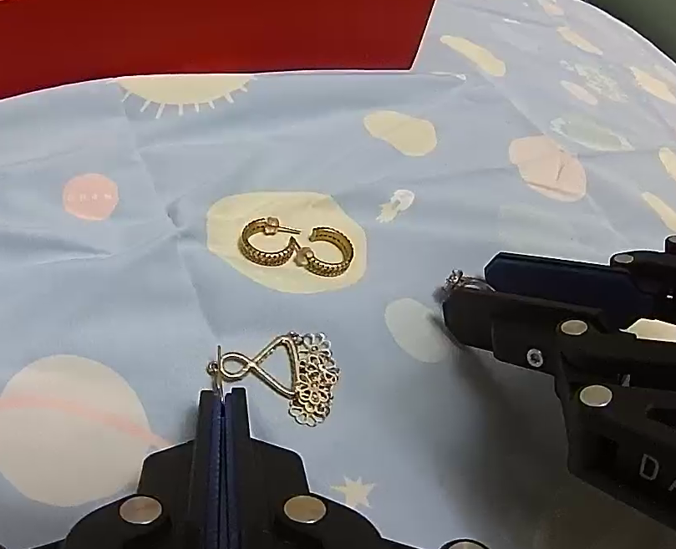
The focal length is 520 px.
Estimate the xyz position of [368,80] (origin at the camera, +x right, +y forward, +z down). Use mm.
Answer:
(18, 247, -96)

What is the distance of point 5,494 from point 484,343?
0.448 ft

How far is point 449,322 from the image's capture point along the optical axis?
0.159 m

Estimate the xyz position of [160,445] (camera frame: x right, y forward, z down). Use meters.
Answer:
(-0.042, 0.116, 0.042)

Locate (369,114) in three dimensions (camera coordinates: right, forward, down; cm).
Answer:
(1.6, 22.9, -7.2)

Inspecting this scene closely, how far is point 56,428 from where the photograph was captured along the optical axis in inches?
4.34

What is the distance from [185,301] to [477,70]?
9.43 inches

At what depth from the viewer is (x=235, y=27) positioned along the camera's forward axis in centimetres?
20.6

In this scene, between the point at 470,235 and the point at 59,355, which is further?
the point at 470,235

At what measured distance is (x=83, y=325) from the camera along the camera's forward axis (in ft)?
0.425

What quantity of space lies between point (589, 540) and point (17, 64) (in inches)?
10.51

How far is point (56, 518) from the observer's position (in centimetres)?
9.7

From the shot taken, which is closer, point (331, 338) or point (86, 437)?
point (86, 437)

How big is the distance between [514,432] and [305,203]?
0.340 ft

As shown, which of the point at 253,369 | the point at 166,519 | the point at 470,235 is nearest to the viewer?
the point at 166,519

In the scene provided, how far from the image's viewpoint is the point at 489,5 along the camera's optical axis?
40.5 cm

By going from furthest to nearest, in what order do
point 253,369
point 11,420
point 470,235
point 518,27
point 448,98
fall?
point 518,27
point 448,98
point 470,235
point 253,369
point 11,420

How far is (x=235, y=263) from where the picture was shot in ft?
0.515

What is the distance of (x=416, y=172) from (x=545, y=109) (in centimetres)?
13.8

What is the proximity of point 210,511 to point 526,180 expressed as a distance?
204 mm

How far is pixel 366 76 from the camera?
0.251 meters

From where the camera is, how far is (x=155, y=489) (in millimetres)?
84

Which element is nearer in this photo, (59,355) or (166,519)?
(166,519)
